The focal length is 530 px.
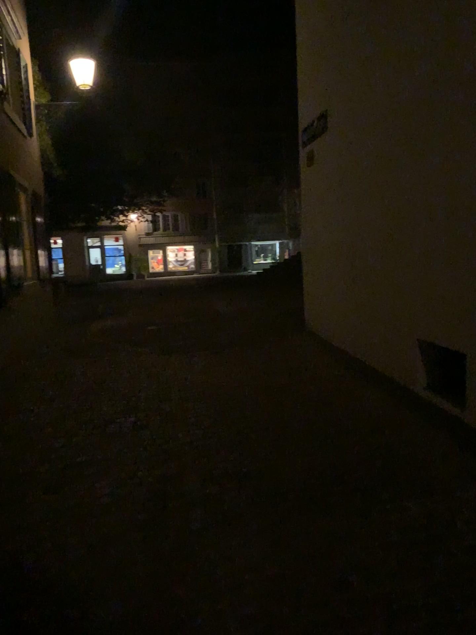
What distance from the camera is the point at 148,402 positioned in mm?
4547

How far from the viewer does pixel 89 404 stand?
4504mm

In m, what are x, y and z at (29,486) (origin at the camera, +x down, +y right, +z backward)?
(1.02, -1.20, -3.06)

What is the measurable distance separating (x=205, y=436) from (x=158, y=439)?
33 cm

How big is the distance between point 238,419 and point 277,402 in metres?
0.47

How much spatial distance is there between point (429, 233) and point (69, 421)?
299cm

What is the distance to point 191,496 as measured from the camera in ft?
9.51

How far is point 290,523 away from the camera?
2564 mm

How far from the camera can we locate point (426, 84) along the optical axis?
3.47 m

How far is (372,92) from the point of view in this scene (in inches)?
170

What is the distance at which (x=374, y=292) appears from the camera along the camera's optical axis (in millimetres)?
4539

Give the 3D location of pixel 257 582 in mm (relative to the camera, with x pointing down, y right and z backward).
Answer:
(1108, 85, -2152)

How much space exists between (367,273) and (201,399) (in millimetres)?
1837

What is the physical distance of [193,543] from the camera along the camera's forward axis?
2.45 metres

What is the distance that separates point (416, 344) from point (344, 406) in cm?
76

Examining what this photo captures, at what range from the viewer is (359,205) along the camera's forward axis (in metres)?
4.77

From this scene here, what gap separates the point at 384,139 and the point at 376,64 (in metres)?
0.60

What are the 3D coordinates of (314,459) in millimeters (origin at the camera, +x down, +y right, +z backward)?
(914, 481, -3260)
